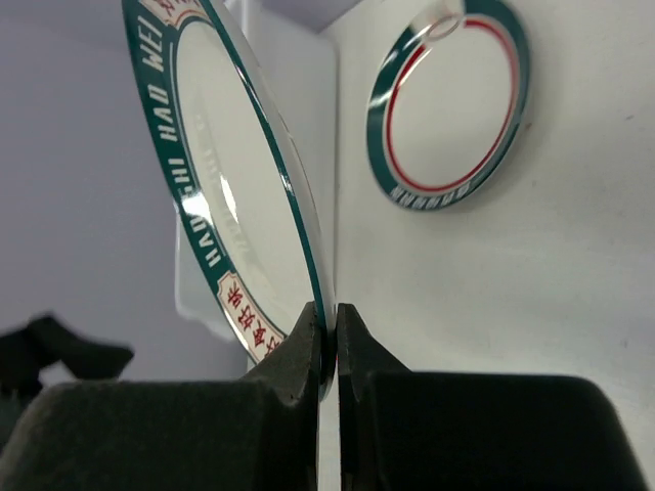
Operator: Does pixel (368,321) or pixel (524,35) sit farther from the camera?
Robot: My answer is pixel (368,321).
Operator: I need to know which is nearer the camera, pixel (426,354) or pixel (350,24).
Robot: Pixel (426,354) is nearer.
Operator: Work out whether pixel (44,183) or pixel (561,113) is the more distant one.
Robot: Pixel (44,183) sits farther back.
